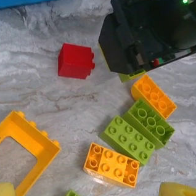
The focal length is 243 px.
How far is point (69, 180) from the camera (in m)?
0.270
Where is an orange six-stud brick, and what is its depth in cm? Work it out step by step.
Pixel: (111, 164)
Endpoints: (87, 157), (137, 176)
Span in the image = √((137 - 87)² + (176 - 157)²) = 53 px
True span ≈ 6.1 cm
Depth = focal length × true span / span in the image = 243 × 6.1 / 53 = 28.0 cm
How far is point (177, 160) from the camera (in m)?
0.326
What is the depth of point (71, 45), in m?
0.309
